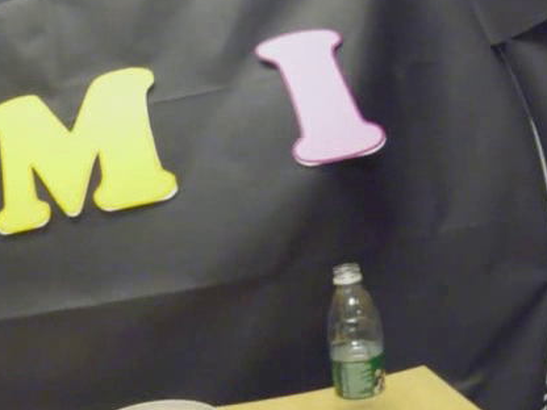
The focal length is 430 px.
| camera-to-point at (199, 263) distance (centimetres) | 67.0 |
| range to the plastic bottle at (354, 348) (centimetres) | 41.9 |
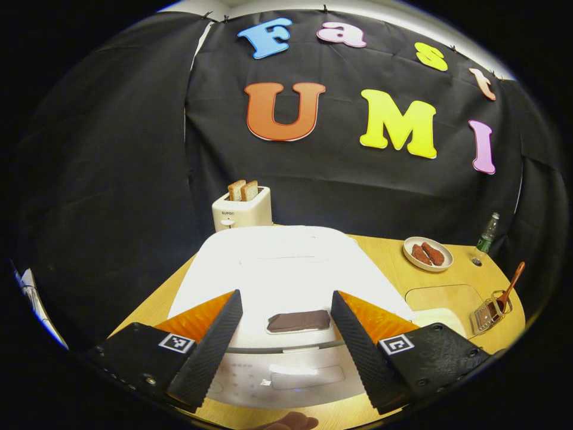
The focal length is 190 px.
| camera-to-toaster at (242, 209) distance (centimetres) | 45.1 |
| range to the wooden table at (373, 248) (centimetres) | 57.3 |
